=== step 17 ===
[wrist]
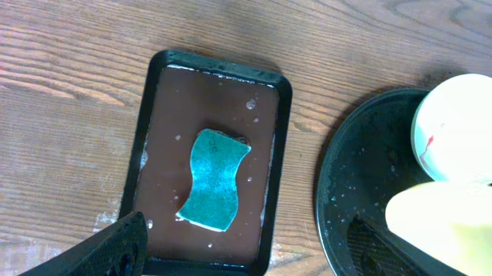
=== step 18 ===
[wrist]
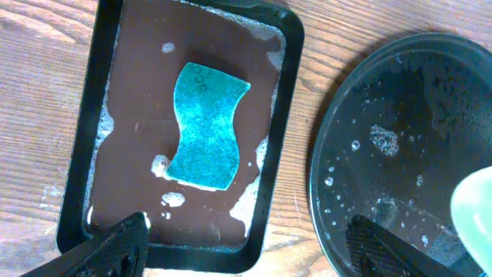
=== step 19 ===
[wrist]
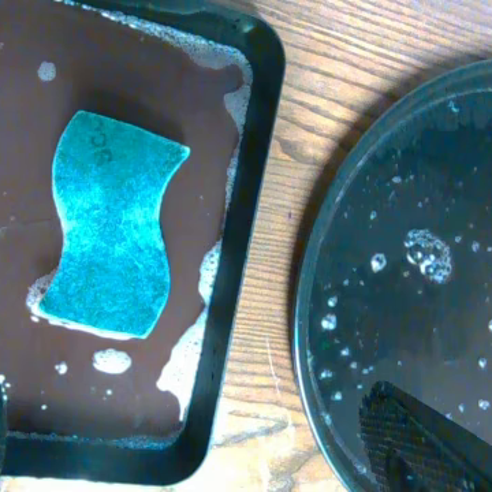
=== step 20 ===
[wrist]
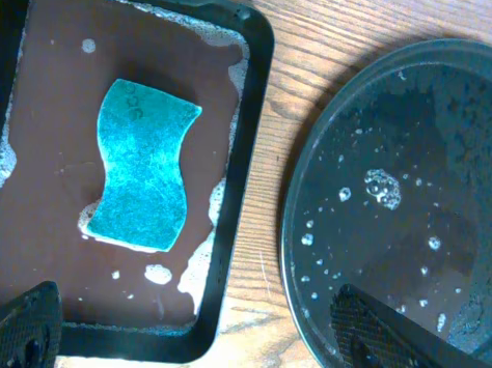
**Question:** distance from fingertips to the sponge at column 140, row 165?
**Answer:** 6.5 inches

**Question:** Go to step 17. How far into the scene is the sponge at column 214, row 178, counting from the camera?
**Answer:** 12.6 inches

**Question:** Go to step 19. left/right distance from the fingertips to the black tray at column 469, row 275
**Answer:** 8.4 inches to the right

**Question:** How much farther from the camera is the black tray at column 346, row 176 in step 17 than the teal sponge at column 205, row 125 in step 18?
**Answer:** 5.3 inches

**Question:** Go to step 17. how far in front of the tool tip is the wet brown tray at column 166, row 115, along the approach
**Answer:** 9.7 inches

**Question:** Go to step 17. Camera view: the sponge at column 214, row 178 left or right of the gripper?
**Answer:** left

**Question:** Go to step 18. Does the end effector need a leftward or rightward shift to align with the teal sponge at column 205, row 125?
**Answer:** left

